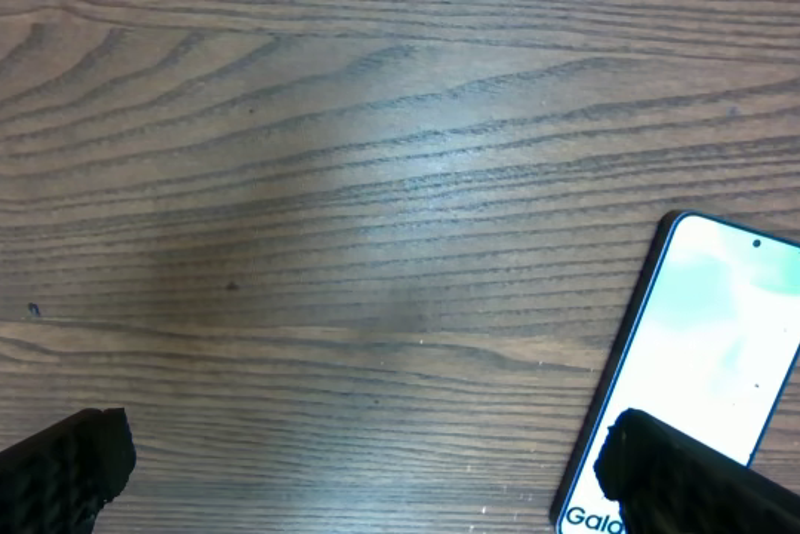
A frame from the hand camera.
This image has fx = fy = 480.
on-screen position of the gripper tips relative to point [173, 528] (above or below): Above
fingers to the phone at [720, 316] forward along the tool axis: 4.1 inches
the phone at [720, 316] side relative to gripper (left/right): Right
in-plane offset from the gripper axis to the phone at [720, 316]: 6.3 inches right, 1.4 inches down
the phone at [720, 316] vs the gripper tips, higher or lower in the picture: Higher
